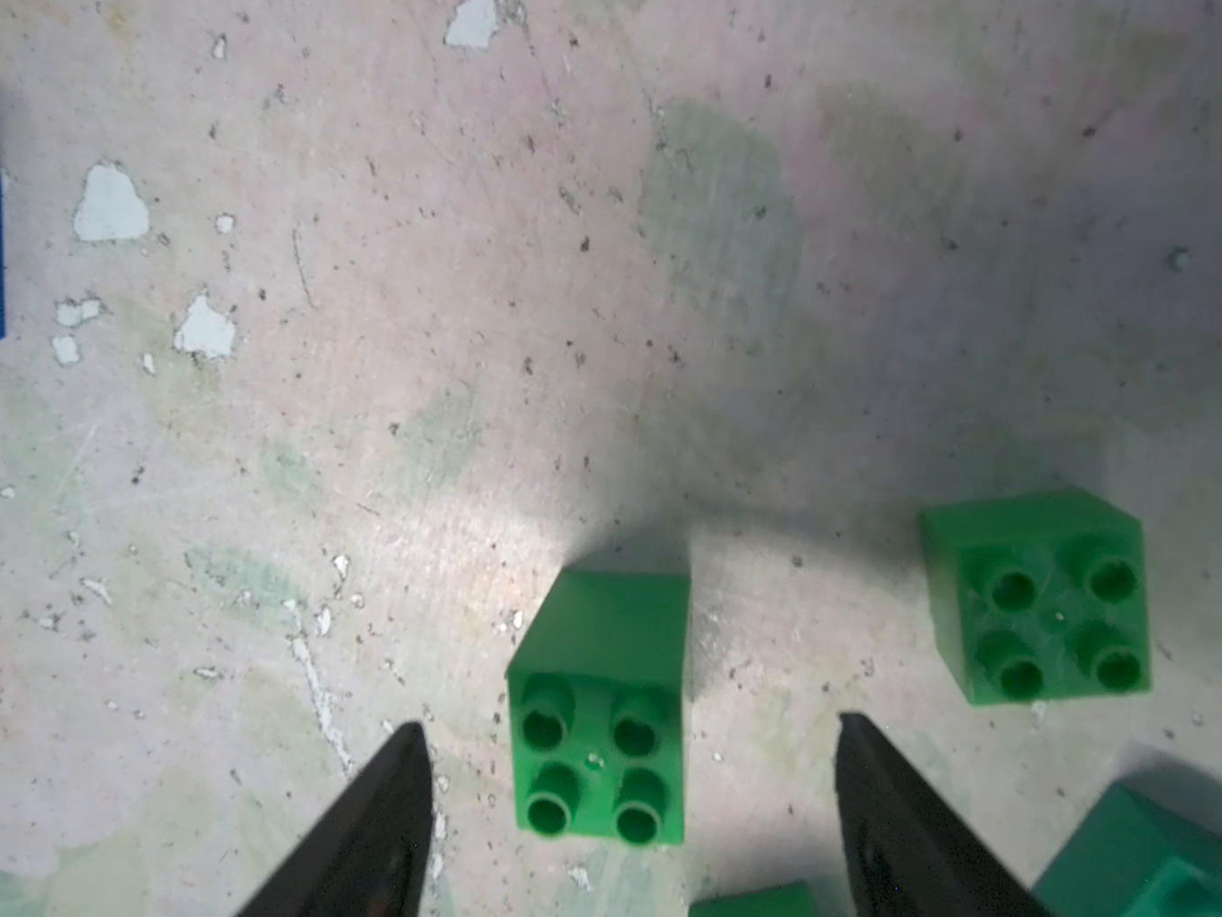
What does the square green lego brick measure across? 3.1 centimetres
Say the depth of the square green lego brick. 10.8 centimetres
